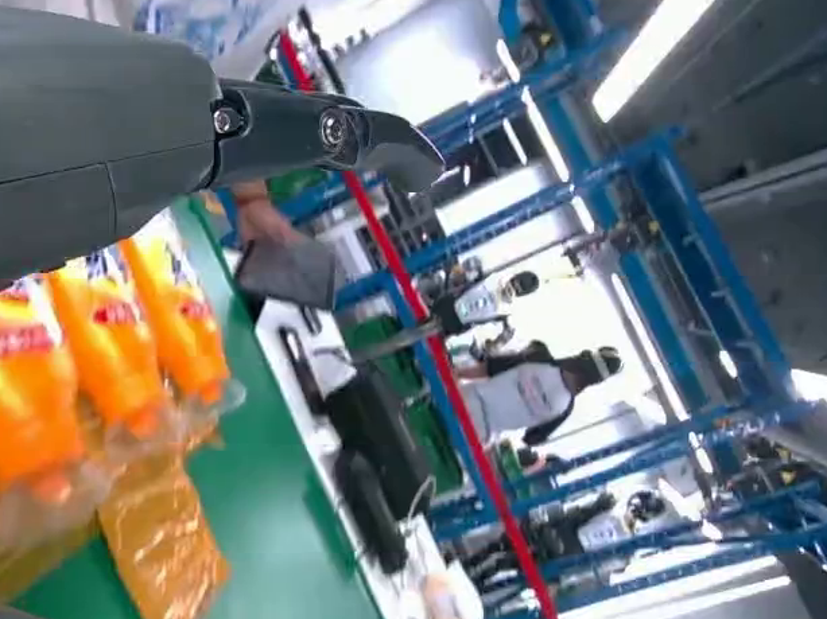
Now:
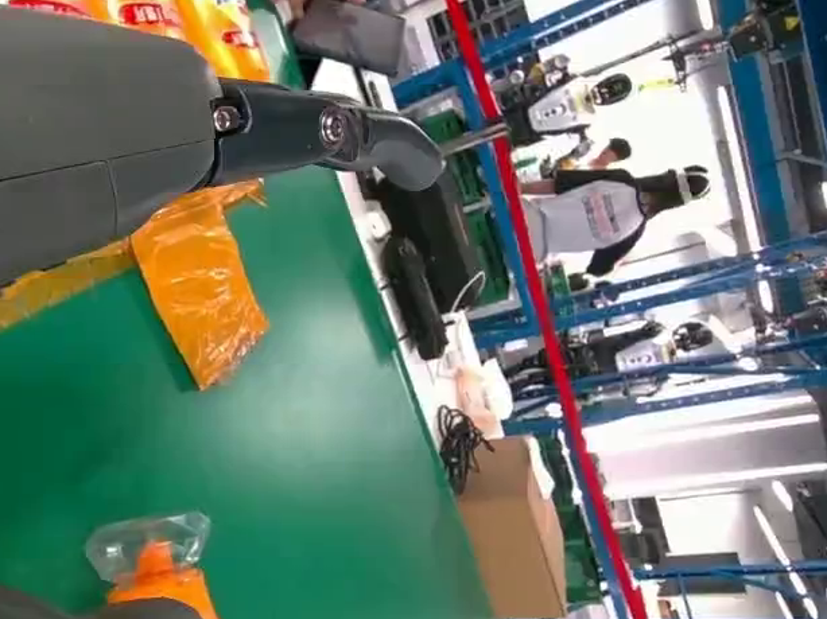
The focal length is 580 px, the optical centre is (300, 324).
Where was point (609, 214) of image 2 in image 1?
[540, 393]
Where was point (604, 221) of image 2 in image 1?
[536, 400]
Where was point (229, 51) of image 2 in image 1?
[186, 321]
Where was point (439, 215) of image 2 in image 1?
[384, 423]
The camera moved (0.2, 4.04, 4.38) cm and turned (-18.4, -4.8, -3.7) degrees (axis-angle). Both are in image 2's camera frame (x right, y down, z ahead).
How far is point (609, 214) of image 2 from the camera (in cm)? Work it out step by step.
Match in image 1: (540, 393)
Lens distortion: small
With the camera's turn undone = (540, 393) rotated by (18.4, 4.8, 3.7) degrees = (603, 222)
Disparity in y = 222 − 214 = 8 px, too small to triangulate
Estimated depth ≈ 205.9 cm
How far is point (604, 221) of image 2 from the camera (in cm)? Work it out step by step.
Match in image 1: (536, 400)
Lens distortion: small
With the camera's turn undone = (536, 400) rotated by (18.4, 4.8, 3.7) degrees = (597, 229)
Disparity in y = 229 − 221 = 8 px, too small to triangulate
Estimated depth ≈ 207.2 cm
